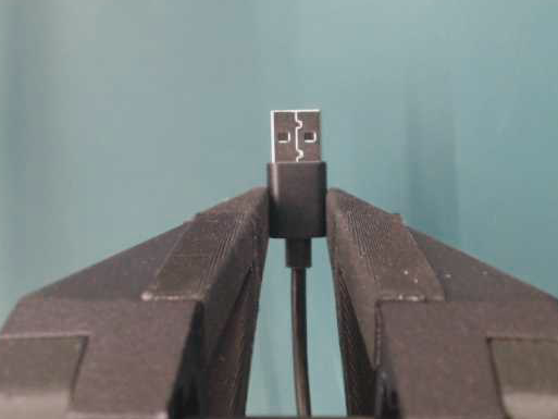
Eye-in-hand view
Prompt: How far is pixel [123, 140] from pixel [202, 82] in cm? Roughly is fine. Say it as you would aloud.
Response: three centimetres

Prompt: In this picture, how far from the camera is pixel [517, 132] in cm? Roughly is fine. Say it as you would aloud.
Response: twenty-one centimetres

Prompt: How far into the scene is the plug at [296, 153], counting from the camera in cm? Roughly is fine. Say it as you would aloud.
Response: sixteen centimetres

